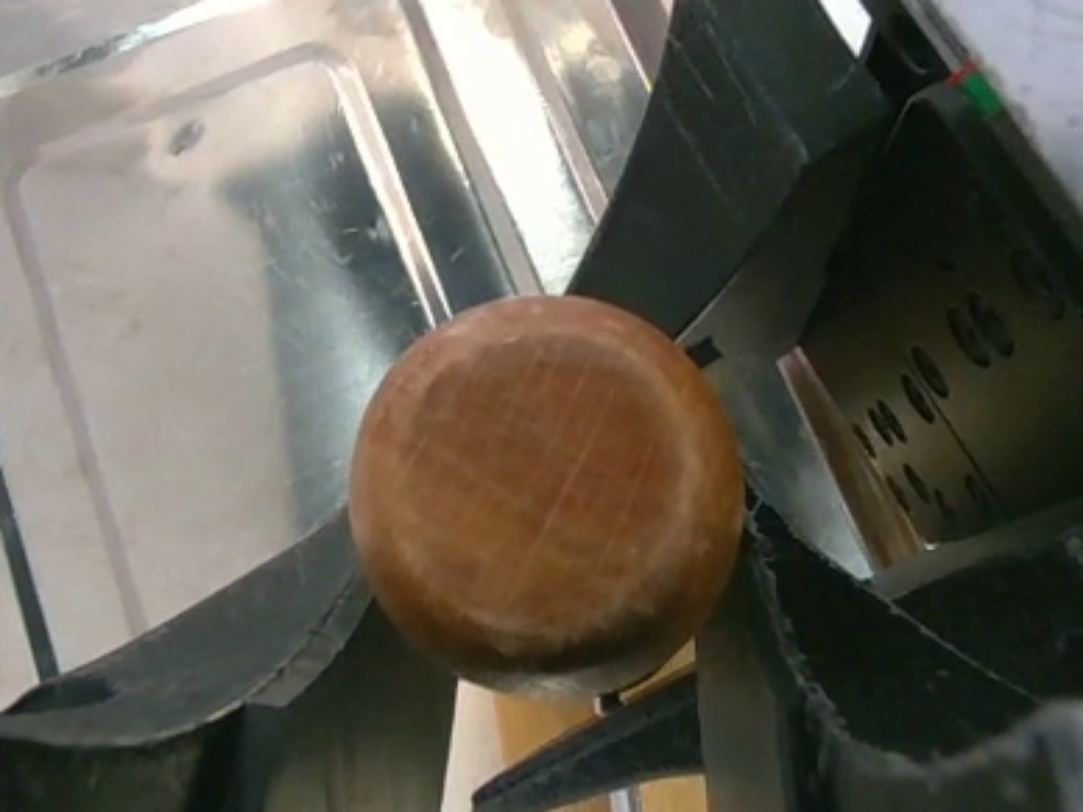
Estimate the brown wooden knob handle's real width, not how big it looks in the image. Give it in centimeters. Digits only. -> 3
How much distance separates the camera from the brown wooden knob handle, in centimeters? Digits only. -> 9
